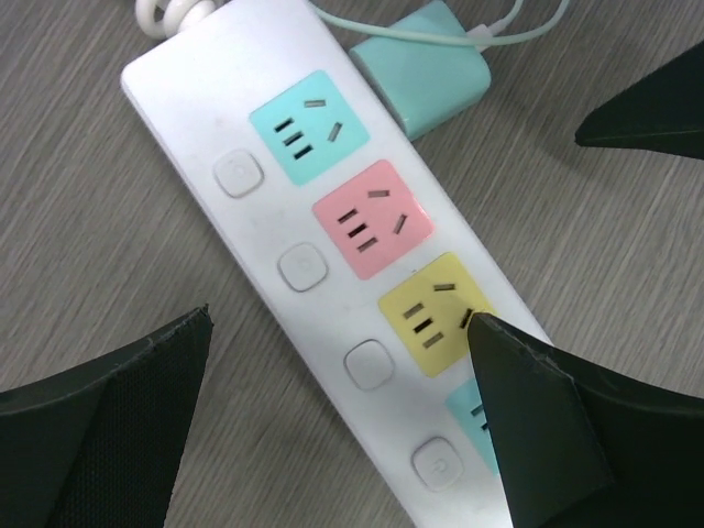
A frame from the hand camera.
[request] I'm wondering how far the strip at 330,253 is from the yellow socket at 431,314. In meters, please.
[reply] ~0.042 m.
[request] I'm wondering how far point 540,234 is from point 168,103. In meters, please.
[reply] ~0.161 m.
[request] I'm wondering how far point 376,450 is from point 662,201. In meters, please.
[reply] ~0.167 m.
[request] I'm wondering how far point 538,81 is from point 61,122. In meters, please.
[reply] ~0.215 m.
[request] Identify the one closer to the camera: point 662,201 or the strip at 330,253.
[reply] The strip at 330,253.
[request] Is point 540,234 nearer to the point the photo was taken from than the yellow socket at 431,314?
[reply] Nope.
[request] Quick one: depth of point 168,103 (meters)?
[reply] ~0.159 m.
